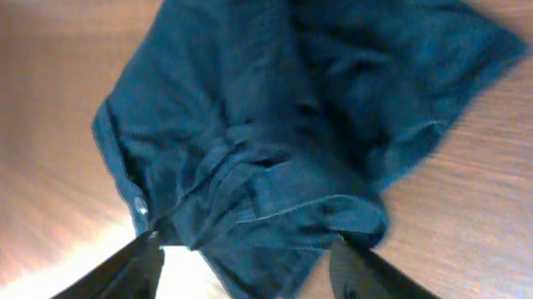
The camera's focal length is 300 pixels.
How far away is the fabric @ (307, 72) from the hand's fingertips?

15.7 centimeters

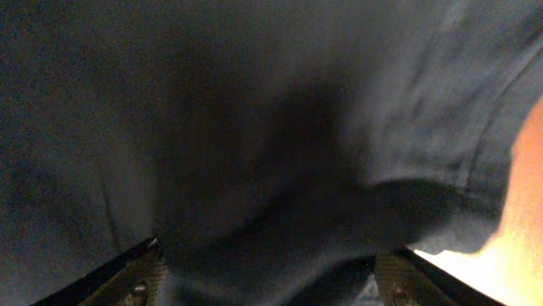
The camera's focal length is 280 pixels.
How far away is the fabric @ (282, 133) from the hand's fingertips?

4.2 centimeters

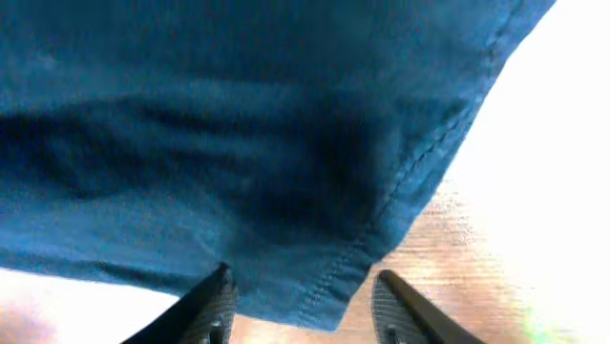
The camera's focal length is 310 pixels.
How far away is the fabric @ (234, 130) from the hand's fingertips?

5.1 centimeters

